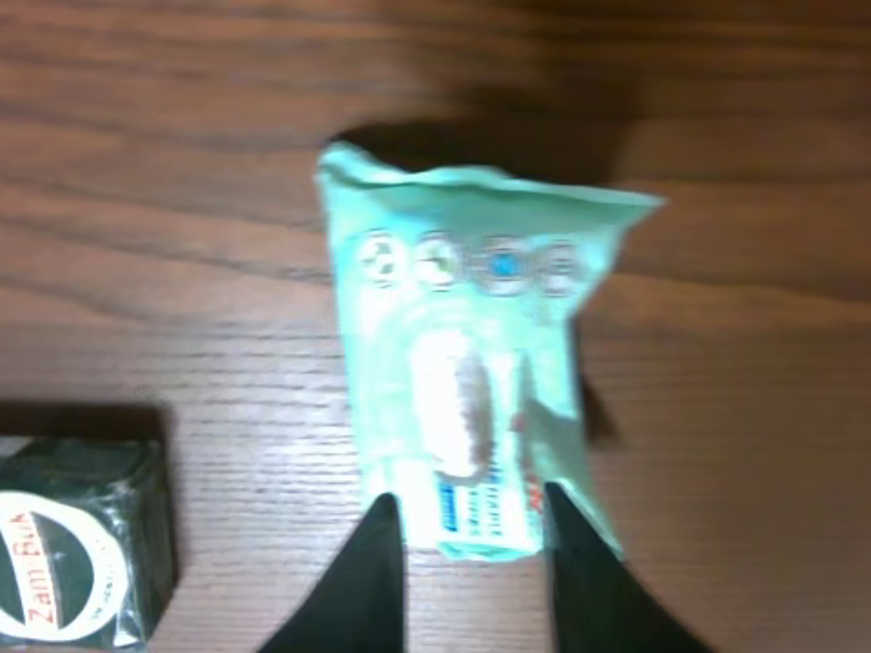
Q1. The dark green packet at column 39, row 514 — left of the gripper or not? (yes/no)
A1. yes

Q2. How far should I advance the hand so its fingertips are level with the dark green packet at column 39, row 514 (millimetres)? Roughly is fine. Spell it out.
A2. fifty-five millimetres

